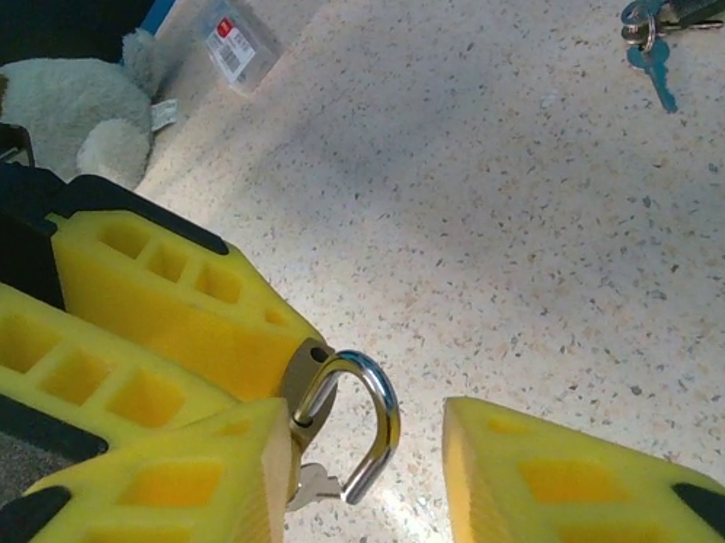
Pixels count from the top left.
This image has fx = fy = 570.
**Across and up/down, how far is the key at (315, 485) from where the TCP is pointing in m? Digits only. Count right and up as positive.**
(-0.012, -0.053)

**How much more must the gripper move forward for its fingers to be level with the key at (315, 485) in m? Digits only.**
0.030

